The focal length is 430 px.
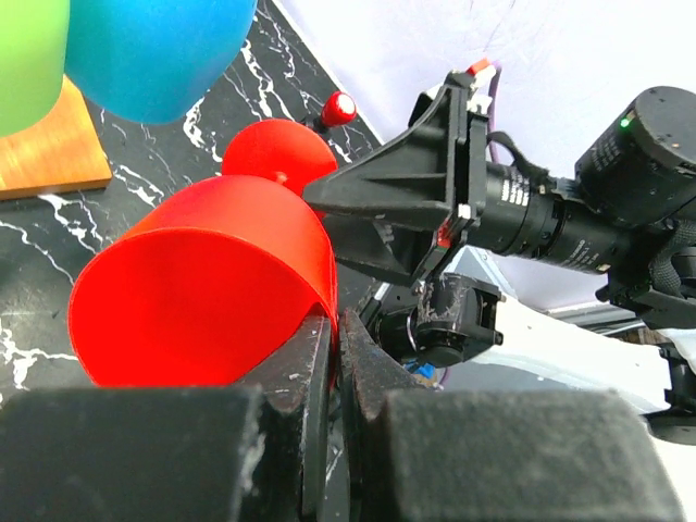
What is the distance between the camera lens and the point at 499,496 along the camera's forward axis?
0.029 metres

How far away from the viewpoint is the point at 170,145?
0.415 metres

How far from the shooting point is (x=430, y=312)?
0.418 meters

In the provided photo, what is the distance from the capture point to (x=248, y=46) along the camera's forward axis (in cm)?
51.5

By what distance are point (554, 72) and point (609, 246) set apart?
0.330 metres

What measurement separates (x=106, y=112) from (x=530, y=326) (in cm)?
45.0

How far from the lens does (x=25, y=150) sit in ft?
1.038

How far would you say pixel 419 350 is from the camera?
43.9 centimetres

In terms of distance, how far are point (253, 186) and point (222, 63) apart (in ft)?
0.342

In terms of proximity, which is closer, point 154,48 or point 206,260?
point 206,260

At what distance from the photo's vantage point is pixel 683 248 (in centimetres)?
25.4

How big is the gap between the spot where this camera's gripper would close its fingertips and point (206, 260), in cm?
5.3

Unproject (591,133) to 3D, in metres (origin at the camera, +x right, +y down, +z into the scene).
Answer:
(0.313, -0.163, 0.526)

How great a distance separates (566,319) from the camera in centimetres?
69.9

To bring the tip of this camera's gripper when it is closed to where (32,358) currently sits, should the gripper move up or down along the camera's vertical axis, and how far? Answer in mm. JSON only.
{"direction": "down", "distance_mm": 49}

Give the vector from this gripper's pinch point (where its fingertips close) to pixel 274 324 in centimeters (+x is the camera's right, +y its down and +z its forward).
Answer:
(-2.4, 0.5, 1.9)

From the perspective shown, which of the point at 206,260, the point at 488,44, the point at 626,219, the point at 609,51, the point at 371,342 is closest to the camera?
the point at 371,342

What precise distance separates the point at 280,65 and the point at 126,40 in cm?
39.3

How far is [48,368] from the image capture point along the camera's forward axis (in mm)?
306

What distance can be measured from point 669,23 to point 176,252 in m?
0.534

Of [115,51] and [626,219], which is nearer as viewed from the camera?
[115,51]

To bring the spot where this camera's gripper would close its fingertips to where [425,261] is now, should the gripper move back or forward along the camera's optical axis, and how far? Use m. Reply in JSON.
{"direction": "forward", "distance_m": 0.113}

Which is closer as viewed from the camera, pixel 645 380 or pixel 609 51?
pixel 645 380

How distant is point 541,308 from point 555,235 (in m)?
0.534

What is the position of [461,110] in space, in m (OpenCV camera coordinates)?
(0.075, -0.095, 0.262)

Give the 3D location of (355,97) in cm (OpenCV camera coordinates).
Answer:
(2.2, -24.8, 63.3)

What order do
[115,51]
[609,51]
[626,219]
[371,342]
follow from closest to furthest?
[371,342], [115,51], [626,219], [609,51]
